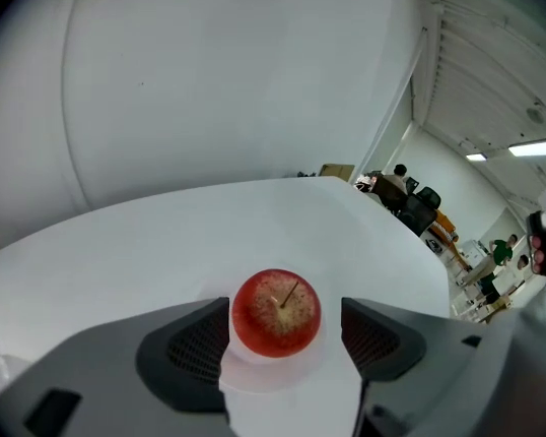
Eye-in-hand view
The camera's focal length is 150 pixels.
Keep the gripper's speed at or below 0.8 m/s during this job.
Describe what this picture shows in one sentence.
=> A gripper with dark pads is positioned around a red apple on a white table, with people and office chairs in the background of a bright room.
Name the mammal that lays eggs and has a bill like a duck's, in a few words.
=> The platypus
Say the depth of the spot at pixel 214,353. Report lengths in mm. Roughly is fine.
=> 62
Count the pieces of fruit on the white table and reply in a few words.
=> One piece of fruit
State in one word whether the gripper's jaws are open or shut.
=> Open
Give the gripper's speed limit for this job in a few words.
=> 0.8 m/s
